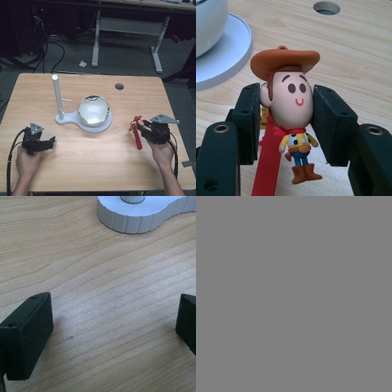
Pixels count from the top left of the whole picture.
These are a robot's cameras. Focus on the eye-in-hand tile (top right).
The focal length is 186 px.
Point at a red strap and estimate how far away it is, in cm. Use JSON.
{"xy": [267, 166], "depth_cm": 16.1}
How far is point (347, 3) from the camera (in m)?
0.351
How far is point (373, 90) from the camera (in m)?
0.227
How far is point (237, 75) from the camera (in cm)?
24.2
